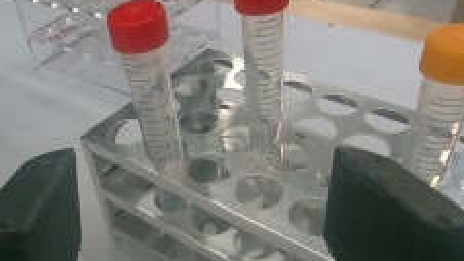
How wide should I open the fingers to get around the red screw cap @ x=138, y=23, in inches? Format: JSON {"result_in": 0.8}
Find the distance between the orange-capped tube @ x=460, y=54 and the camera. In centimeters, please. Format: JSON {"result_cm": 13.1}
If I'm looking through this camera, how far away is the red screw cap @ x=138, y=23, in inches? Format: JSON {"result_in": 5.9}
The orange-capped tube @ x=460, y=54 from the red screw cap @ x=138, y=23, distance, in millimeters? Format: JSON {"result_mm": 99}
